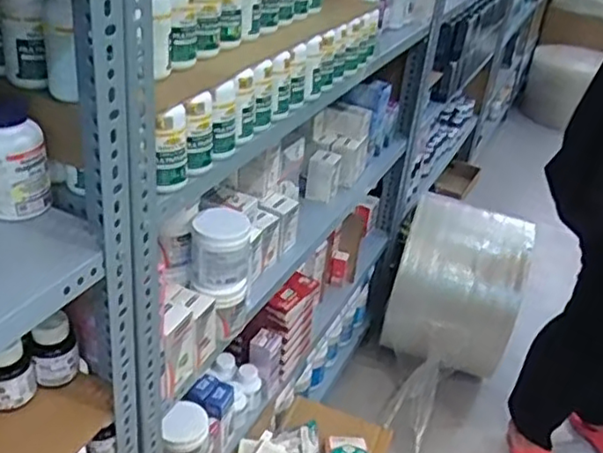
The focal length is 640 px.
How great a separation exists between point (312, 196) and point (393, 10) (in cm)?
46.3

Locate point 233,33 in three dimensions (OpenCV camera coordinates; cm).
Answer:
(-9.3, -26.3, 87.8)

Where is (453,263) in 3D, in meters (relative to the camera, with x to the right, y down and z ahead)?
(0.439, 0.108, 1.853)

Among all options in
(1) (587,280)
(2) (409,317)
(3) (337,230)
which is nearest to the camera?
(1) (587,280)

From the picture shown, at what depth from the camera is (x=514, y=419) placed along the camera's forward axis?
1.884m

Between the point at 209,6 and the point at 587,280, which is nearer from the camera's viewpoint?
the point at 209,6

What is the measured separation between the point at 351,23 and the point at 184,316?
0.591 m

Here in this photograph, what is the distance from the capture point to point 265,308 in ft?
4.209

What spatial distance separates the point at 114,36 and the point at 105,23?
0.62 inches

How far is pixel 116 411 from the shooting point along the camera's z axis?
2.507 ft

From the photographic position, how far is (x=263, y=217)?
115.0 centimetres

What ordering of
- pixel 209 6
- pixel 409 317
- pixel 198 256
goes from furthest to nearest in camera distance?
pixel 409 317
pixel 198 256
pixel 209 6

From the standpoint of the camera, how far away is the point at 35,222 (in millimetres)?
676

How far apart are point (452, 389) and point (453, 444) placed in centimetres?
20.0

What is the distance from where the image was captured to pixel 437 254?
1846 millimetres

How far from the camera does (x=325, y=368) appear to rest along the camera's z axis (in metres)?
1.814

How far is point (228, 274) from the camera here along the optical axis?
3.121ft

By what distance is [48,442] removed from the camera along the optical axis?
72.2 cm

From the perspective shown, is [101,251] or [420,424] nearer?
[101,251]

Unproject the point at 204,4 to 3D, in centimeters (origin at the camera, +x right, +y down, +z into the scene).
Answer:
(-11.9, -27.1, 78.9)

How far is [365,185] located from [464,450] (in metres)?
0.797

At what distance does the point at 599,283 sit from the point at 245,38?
95.4 cm

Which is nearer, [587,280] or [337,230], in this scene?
[587,280]
